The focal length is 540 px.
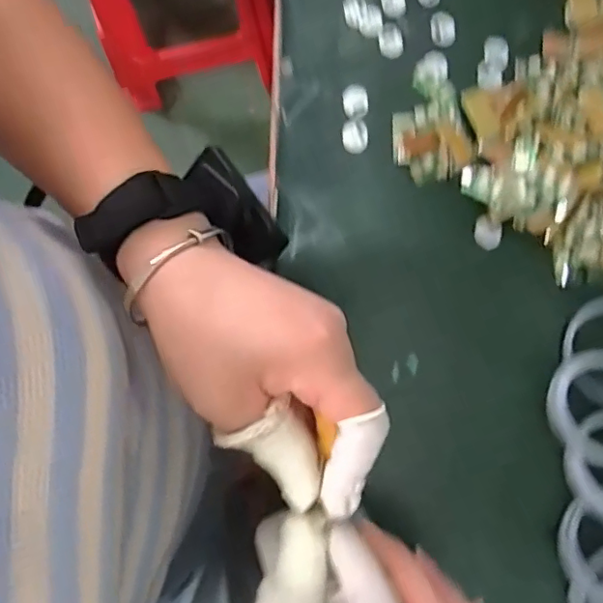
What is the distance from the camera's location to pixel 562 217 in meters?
0.335

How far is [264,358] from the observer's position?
0.215 metres

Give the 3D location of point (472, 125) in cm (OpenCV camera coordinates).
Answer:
(11.6, -12.0, 35.4)

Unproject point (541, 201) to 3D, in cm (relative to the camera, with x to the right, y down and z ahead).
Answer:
(15.4, -6.5, 34.0)

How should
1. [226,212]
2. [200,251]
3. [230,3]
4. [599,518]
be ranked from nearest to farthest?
[200,251] → [226,212] → [599,518] → [230,3]

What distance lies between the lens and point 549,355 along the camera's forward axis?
352 millimetres

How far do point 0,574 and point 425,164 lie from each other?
30.3 cm

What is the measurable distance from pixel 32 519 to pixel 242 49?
98.0cm

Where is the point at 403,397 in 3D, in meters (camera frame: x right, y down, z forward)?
(0.071, 0.066, 0.382)

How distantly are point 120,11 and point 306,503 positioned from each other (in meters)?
0.950

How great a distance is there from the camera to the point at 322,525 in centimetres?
23.9

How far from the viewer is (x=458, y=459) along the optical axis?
14.17 inches

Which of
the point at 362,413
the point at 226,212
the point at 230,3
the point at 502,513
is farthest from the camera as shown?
the point at 230,3

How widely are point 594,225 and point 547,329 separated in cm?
7.3

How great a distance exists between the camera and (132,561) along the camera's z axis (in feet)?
0.979

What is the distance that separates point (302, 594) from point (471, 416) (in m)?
0.182

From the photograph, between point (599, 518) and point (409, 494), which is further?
point (409, 494)

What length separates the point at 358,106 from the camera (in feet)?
1.167

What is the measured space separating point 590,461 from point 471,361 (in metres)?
0.091

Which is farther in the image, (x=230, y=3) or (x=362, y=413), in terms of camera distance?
(x=230, y=3)

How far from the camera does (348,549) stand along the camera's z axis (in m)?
0.235

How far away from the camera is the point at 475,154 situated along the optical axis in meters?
0.351
